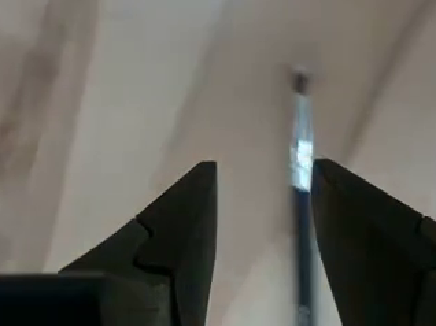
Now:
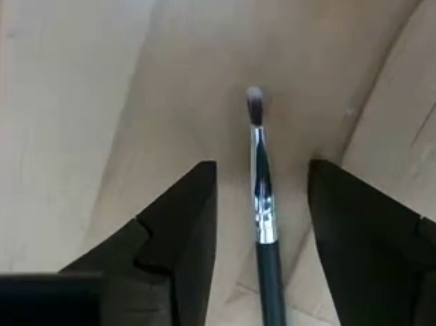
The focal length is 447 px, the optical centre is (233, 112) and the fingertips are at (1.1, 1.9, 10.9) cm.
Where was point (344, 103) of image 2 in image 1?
[368, 79]
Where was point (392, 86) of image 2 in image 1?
[404, 70]
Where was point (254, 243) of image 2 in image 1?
[292, 187]
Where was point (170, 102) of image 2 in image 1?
[229, 76]
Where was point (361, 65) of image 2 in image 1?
[381, 53]
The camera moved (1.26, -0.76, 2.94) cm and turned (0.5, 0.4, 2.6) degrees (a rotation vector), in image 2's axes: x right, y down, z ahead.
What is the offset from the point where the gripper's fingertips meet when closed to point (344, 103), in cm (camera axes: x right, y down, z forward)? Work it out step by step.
In image 1: (368, 79)
Lens distortion: small
Corrected for the turn = (368, 79) rotated by (-0.5, -0.4, -2.6) degrees = (363, 77)
Disparity in y = 77 − 103 = -26 px
Pixels from centre = 77 − 112 = -35 px
Depth = (focal length × move down − pixels from centre × move ahead) ÷ disparity = (447 × (-0.76) − (-35) × 2.94) ÷ (-26) = (-339.72 − (-102.9)) ÷ (-26) = -236.82 ÷ (-26) = 9.1 cm
Right of the camera = (x − centre x) × depth ÷ focal length = (344 − 233) × 9.1 ÷ 447 = 2.3 cm
Down from the camera = (y − centre y) × depth ÷ focal length = (103 − 112) × 9.1 ÷ 447 = -0.2 cm
From the fingertips = (right, down, depth) − fingertips = (2.3, -0.2, 9.1) − (1.1, 1.9, 10.9) = (1.2, -2.1, -1.8) cm
Is that point where the fingertips would close? no
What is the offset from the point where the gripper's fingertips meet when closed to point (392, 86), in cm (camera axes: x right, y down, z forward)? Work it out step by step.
In image 1: (404, 70)
Lens distortion: small
Corrected for the turn = (404, 70) rotated by (-0.5, -0.4, -2.6) degrees = (398, 66)
Disparity in y = 66 − 86 = -20 px
Pixels from centre = 66 − 112 = -46 px
Depth = (focal length × move down − pixels from centre × move ahead) ÷ disparity = (447 × (-0.76) − (-46) × 2.94) ÷ (-20) = (-339.72 − (-135.24)) ÷ (-20) = -204.48 ÷ (-20) = 10.2 cm
Right of the camera = (x − centre x) × depth ÷ focal length = (392 − 233) × 10.2 ÷ 447 = 3.6 cm
Down from the camera = (y − centre y) × depth ÷ focal length = (86 − 112) × 10.2 ÷ 447 = -0.6 cm
From the fingertips = (right, down, depth) − fingertips = (3.6, -0.6, 10.2) − (1.1, 1.9, 10.9) = (2.5, -2.5, -0.7) cm
Is that point where the fingertips would close? no
